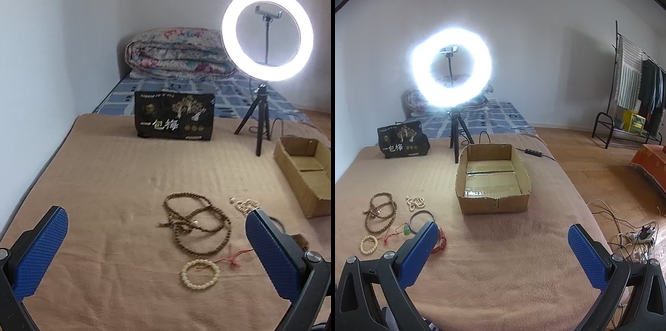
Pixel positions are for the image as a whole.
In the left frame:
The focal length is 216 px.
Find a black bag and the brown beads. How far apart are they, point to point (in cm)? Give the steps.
Black bag: at (174, 116), depth ≈ 62.5 cm
Brown beads: at (195, 228), depth ≈ 36.4 cm
Difference in the image plane ≈ 23.7 cm
Depth difference = 62.5 − 36.4 = 26.1 cm
Total distance = √(difference in the image plane² + depth difference²) = √(23.7² + 26.1²) = 35.3 cm
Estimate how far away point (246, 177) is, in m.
0.496
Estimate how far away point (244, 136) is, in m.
0.674
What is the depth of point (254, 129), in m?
0.705
